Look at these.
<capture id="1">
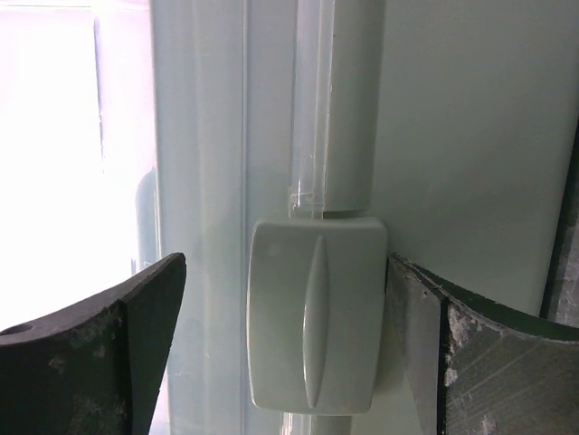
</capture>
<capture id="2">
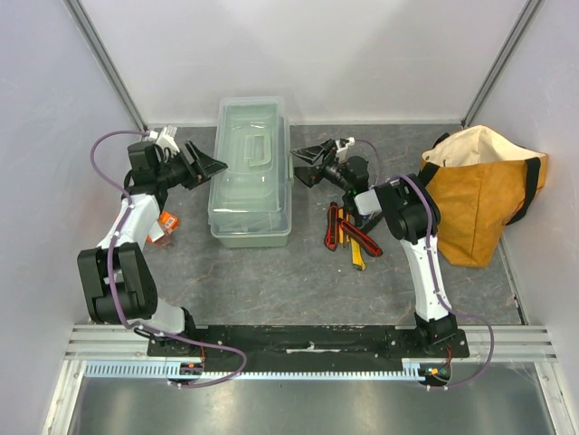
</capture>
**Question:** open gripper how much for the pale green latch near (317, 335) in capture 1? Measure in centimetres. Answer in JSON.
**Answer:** {"value_cm": 5.5}

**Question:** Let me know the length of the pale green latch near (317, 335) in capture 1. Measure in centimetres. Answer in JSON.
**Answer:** {"value_cm": 8.4}

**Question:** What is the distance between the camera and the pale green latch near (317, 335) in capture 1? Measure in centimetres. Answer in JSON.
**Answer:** {"value_cm": 14.6}

